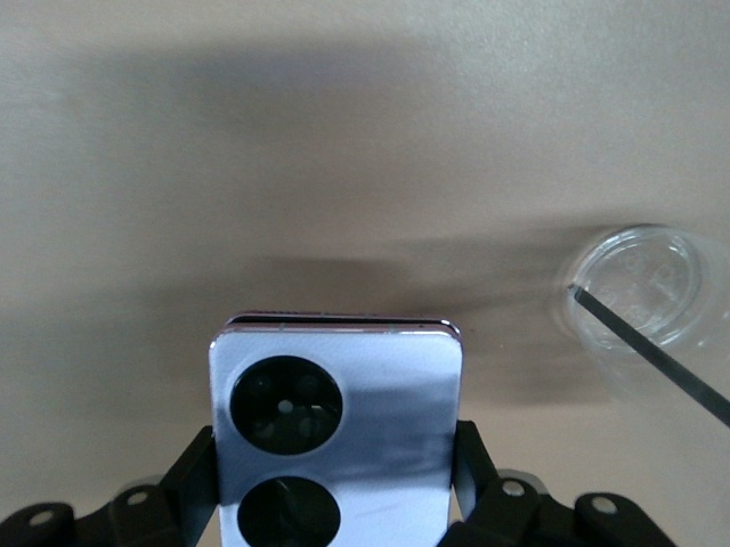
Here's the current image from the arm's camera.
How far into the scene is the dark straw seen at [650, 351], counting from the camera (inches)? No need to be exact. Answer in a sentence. The estimated depth of the dark straw seen at [650, 351] from the camera is 8 inches.
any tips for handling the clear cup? Grip it gently and keep it upright so it doesn't tip or crack.
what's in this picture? A pale phone-like device with two round black lenses sits between black gripper jaws, with a clear cup holding a dark straw off to the right on a plain light surface.
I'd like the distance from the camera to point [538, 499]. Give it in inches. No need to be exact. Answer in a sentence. The distance from the camera to point [538, 499] comes out to 4 inches.
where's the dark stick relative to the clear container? Resting in it, sticking out to the right
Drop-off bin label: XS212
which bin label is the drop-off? XS212
